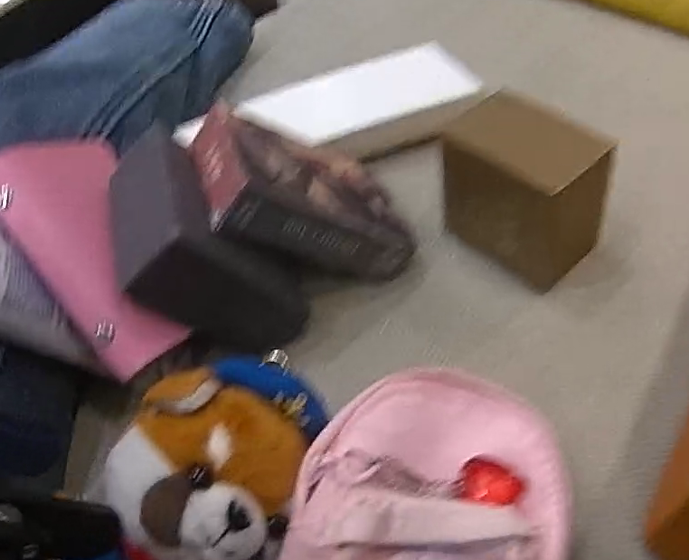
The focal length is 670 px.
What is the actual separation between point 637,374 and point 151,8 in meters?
0.376

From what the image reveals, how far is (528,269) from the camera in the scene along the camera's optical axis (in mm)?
270

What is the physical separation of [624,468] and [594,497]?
1.7 centimetres

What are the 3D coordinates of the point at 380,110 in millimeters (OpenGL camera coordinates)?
(17, 84, -325)

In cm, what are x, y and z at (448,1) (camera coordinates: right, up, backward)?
(7.8, 21.8, -48.8)

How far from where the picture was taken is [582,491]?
0.702 feet

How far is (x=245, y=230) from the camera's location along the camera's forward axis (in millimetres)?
250

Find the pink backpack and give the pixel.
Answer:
(415, 528)

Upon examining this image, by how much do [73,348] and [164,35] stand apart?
0.800ft

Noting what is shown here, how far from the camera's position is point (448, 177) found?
10.77 inches

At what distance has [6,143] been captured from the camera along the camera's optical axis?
28.5 cm

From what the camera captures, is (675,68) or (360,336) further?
(675,68)

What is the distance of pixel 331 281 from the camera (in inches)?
11.39

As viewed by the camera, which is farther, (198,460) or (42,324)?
(42,324)

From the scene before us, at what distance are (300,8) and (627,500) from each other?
44.6cm

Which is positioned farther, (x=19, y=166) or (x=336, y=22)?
(x=336, y=22)

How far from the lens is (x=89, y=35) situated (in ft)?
1.267

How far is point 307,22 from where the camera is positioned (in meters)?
0.492
